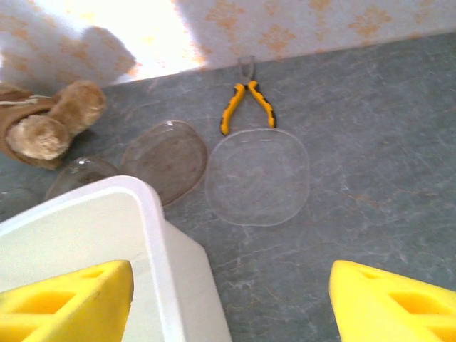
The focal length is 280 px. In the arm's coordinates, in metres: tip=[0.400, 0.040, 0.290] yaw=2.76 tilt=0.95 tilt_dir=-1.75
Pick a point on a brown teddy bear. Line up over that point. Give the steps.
Brown teddy bear: at (40, 126)
Spot straight below the gripper: (295, 298)
Gap right in the image ≈ -0.323 m
Gap up in the image ≈ 0.222 m
Image right, in the arm's axes = (cos(yaw), sin(yaw)) = (cos(2.76), sin(2.76)) = (-0.928, 0.372)
Image up, in the arm's axes = (-sin(yaw), cos(yaw)) = (-0.372, -0.928)
Move = gap right × image right + gap up × image up = -0.323 × (-0.928, 0.372) + 0.222 × (-0.372, -0.928) = (0.217, -0.326) m
New position = tip + move = (0.400, 0.040) + (0.217, -0.326) = (0.617, -0.286) m
Distance to move = √(0.217² + (-0.326)²) = 0.392 m
Lined up before moving (within 0.02 m)? 0.392 ≥ 0.02, so no
